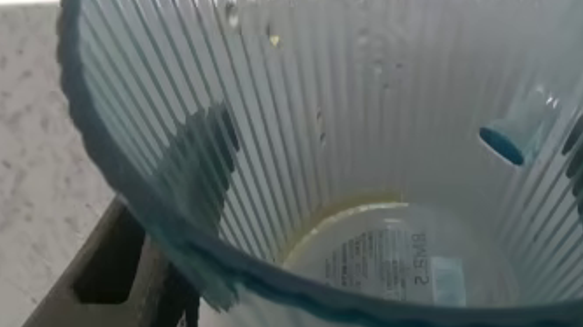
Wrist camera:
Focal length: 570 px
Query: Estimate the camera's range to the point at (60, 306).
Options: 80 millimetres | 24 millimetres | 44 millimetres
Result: 80 millimetres
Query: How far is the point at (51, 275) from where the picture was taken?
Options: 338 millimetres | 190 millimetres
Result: 190 millimetres
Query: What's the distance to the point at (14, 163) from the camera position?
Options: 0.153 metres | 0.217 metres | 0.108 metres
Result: 0.217 metres
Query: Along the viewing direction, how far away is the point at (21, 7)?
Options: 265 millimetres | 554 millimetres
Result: 265 millimetres
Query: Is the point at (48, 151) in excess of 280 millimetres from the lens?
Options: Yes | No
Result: No
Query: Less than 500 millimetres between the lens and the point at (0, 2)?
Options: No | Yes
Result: Yes
